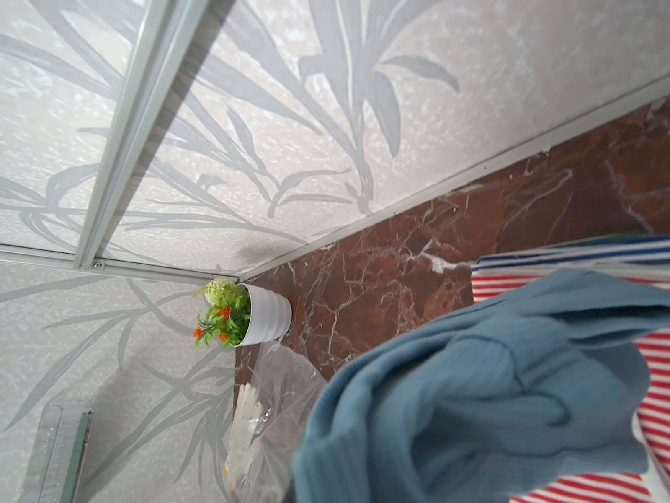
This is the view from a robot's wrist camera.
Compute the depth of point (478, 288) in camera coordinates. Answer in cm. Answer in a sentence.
The distance between the lens and point (478, 288) is 33.9 centimetres.
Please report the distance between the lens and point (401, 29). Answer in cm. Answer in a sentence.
Along the camera's viewing axis, point (401, 29) is 25.1 centimetres out.
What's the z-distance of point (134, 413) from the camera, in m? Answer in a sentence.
Point (134, 413) lies at roughly 0.721 metres from the camera.
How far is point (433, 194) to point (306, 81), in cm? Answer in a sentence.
From point (433, 194) to point (306, 81) it is 25.8 centimetres.
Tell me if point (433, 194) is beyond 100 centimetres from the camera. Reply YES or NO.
NO
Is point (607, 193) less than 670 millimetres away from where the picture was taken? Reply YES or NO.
YES
